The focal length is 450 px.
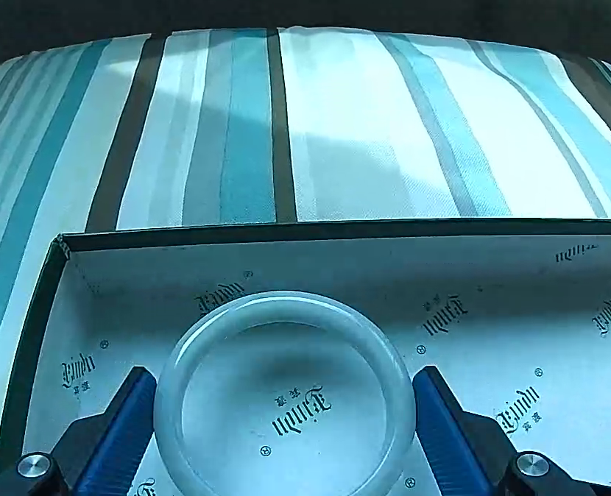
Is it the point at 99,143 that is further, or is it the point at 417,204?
the point at 99,143

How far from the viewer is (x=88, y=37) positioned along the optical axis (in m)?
0.50

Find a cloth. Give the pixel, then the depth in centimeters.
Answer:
[213, 132], 23.3 centimeters

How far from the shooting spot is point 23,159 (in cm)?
22.8

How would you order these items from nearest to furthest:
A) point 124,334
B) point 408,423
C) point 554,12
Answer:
point 408,423, point 124,334, point 554,12

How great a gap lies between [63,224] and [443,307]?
174 mm

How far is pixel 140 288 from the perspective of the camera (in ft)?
0.47

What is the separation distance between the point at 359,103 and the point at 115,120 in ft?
0.47

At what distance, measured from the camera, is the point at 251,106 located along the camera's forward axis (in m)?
0.24

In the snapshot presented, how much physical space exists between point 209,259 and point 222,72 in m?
0.18

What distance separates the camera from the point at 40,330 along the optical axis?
0.12 m

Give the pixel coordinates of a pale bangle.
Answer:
(286, 419)

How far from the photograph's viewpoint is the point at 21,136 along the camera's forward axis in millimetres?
240

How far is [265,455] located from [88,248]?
0.08 meters

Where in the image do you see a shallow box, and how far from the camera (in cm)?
(433,257), 14.2 cm

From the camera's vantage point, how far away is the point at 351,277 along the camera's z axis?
0.476 feet

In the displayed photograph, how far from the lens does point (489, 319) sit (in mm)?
152

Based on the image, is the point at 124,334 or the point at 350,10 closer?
the point at 124,334

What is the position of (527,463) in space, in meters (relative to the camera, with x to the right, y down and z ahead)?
(0.043, 0.041, 0.072)

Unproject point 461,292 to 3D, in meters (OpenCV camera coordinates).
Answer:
(0.056, 0.016, 0.154)
